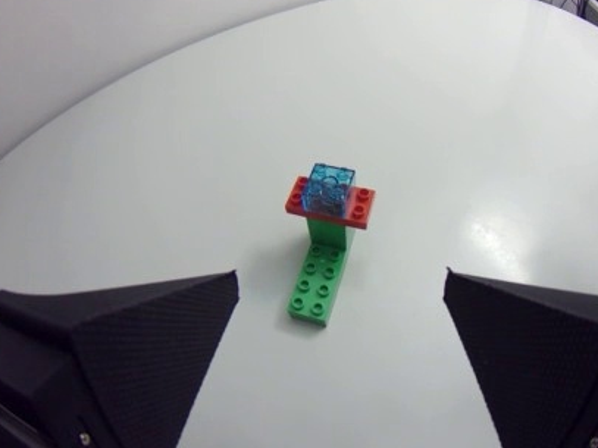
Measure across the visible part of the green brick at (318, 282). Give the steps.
Physical span ≈ 3.2 cm
Endpoints: (299, 276), (336, 289)
Span in pixels = √((336 − 299)² + (289 − 276)²) = 39 px
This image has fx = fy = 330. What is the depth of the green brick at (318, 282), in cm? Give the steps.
Depth = focal length × physical span ÷ span in pixels = 330 × 3.2 ÷ 39 = 27.1 cm
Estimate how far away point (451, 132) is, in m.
0.389
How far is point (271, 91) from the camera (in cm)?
45.6
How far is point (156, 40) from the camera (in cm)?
55.4
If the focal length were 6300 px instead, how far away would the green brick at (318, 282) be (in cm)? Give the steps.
Depth = focal length × physical span ÷ span in pixels = 6300 × 3.2 ÷ 39 = 516.9 cm
